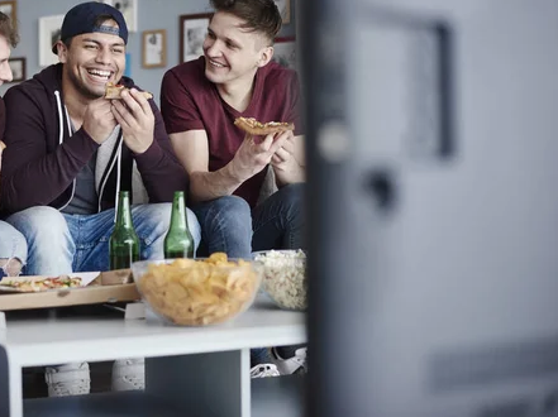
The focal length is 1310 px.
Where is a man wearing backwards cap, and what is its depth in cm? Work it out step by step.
Pixel: (87, 164)
Opposite edges: (84, 5), (87, 388)
Size in pixels = sqrt((87 - 84)**2 + (388 - 5)**2) = 383 px
True size ~ 124.6 cm
Distance = focal length * true size / size in pixels = 1310 * 124.6 / 383 = 426.2 cm
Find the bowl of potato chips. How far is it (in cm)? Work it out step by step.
Pixel: (198, 288)
Opposite edges: (137, 288), (258, 287)
Size in pixels = sqrt((258 - 137)**2 + (288 - 287)**2) = 121 px
True size ~ 26.5 cm
Distance = focal length * true size / size in pixels = 1310 * 26.5 / 121 = 286.9 cm
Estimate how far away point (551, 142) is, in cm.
140.4
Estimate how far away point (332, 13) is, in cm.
137.2
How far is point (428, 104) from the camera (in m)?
1.382
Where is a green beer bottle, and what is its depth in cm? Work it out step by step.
Pixel: (123, 236)
Opposite edges: (123, 267), (124, 191)
Size in pixels = sqrt((124 - 123)**2 + (267 - 191)**2) = 76 px
True size ~ 20.0 cm
Distance = focal length * true size / size in pixels = 1310 * 20.0 / 76 = 344.7 cm
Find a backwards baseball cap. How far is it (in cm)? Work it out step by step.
Pixel: (89, 22)
Opposite edges: (62, 24), (124, 19)
Size in pixels = sqrt((124 - 62)**2 + (24 - 19)**2) = 62 px
True size ~ 21.2 cm
Distance = focal length * true size / size in pixels = 1310 * 21.2 / 62 = 447.9 cm
